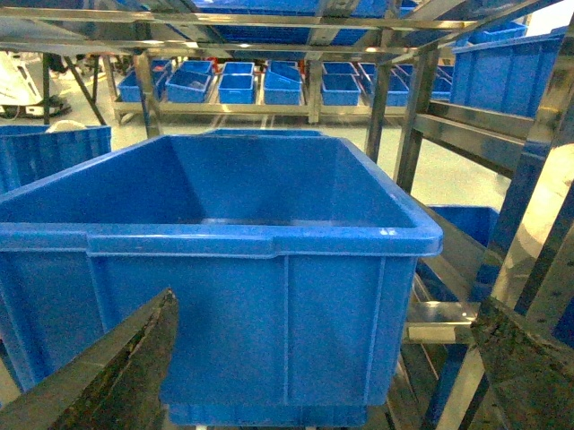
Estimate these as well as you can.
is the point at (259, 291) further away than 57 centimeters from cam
no
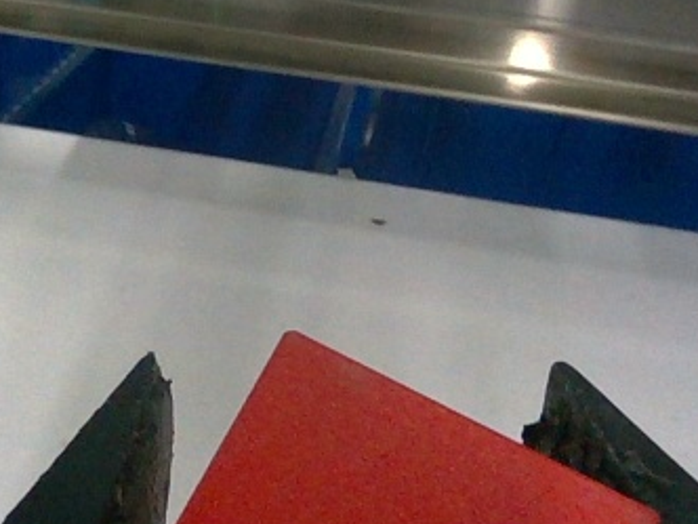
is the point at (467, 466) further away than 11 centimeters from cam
no
